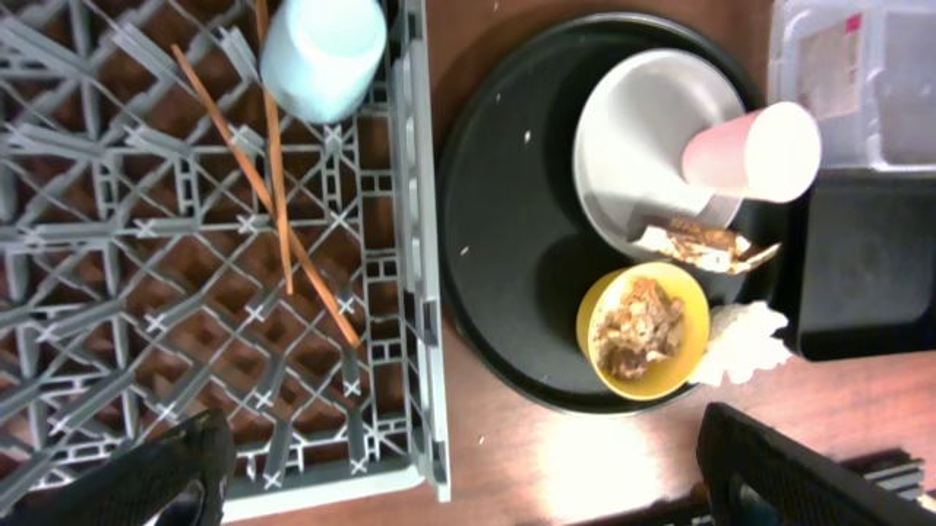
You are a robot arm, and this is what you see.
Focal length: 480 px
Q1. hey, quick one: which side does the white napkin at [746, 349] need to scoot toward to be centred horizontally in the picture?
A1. Left

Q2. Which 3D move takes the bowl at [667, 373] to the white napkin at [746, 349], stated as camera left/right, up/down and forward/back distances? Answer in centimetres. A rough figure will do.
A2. Right 6 centimeters, up 3 centimeters, back 3 centimeters

